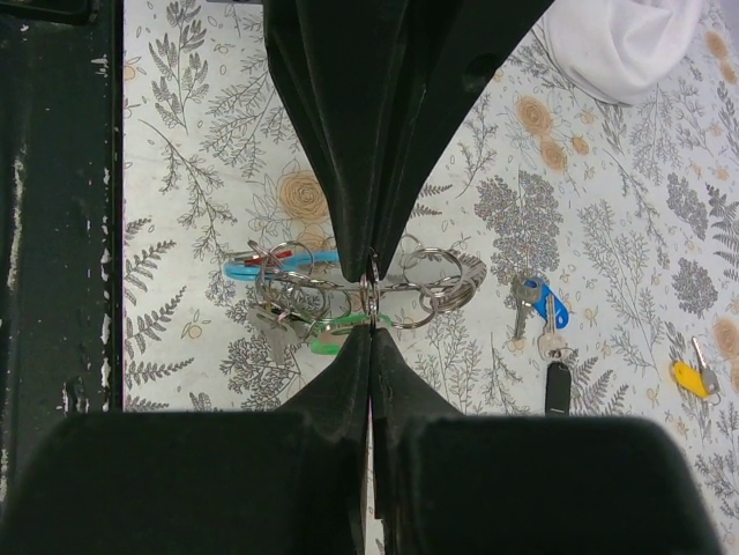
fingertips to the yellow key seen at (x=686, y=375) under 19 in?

yes

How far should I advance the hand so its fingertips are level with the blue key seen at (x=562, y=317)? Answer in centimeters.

13.0 cm

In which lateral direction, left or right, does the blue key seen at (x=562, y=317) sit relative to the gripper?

right

